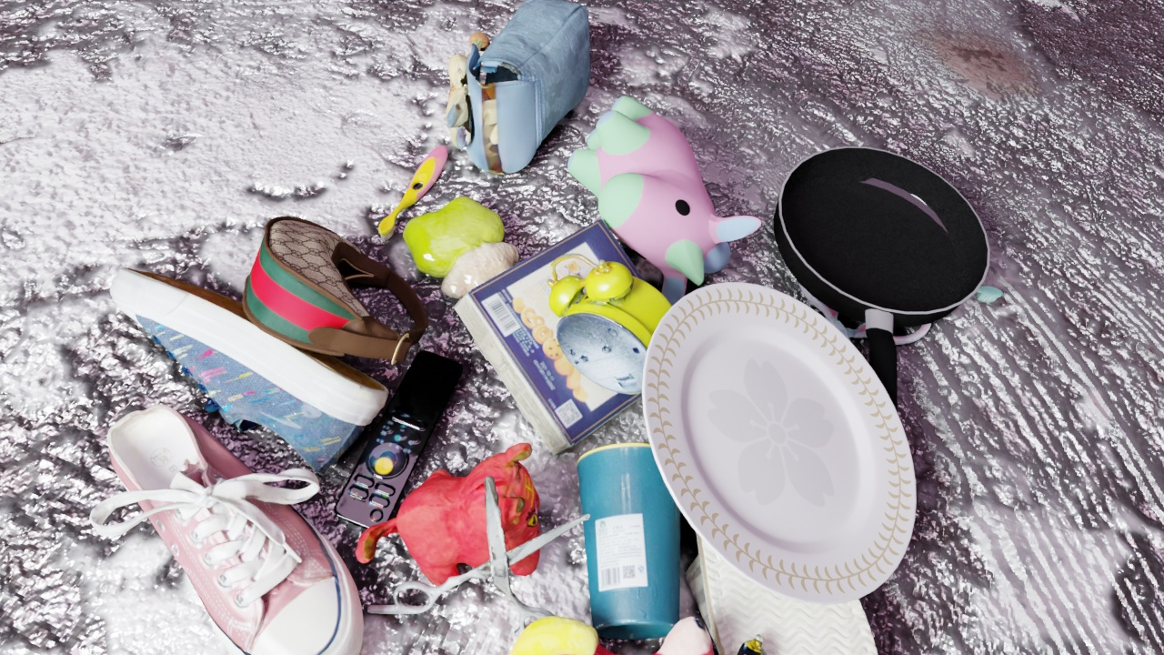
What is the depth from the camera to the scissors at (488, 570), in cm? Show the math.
Opposite edges: (368, 610), (589, 515)
Actual size across the line of sight ≈ 15.7 cm
Size in the image = √((589 - 368)² + (610 - 515)²) = 241 px
Focal length ≈ 830 px
Depth = focal length × actual size / size in the image = 830 × 15.7 / 241 = 54.1 cm
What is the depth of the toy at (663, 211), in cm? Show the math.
Opposite edges: (596, 122), (725, 265)
Actual size across the line of sight ≈ 18.0 cm
Size in the image = √((725 - 596)² + (265 - 122)²) = 193 px
Depth = focal length × actual size / size in the image = 830 × 18.0 / 193 = 77.4 cm
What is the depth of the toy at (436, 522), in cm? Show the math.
Opposite edges: (360, 562), (533, 481)
Actual size across the line of sight ≈ 13.1 cm
Size in the image = √((533 - 360)² + (562 - 481)²) = 191 px
Depth = focal length × actual size / size in the image = 830 × 13.1 / 191 = 56.9 cm
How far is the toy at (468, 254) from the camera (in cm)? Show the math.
Opposite edges: (417, 267), (502, 223)
Actual size across the line of sight ≈ 8.4 cm
Size in the image = √((502 - 417)² + (267 - 223)²) = 96 px
Depth = focal length × actual size / size in the image = 830 × 8.4 / 96 = 72.6 cm
